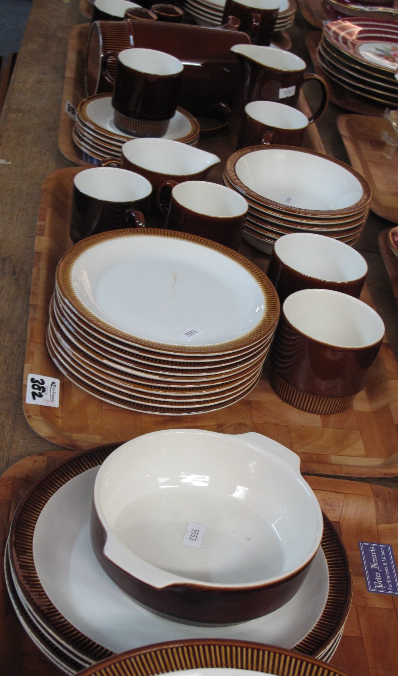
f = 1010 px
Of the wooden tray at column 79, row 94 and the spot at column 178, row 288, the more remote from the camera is the wooden tray at column 79, row 94.
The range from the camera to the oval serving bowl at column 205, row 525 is 920 millimetres.
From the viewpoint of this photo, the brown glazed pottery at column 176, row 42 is 1569 millimetres away.
